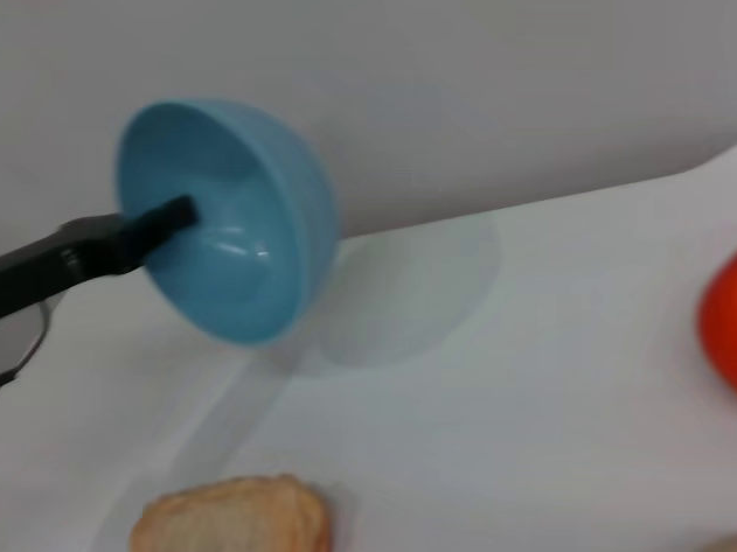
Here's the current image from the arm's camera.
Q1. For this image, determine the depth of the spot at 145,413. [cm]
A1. About 59.3 cm.

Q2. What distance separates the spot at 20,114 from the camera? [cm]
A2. About 62.6 cm.

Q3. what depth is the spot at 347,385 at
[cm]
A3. About 46.5 cm.

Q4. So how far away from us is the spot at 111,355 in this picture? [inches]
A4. About 27.5 in.

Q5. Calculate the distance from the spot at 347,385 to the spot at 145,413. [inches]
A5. About 8.6 in.

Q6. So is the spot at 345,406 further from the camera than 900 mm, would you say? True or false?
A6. False.

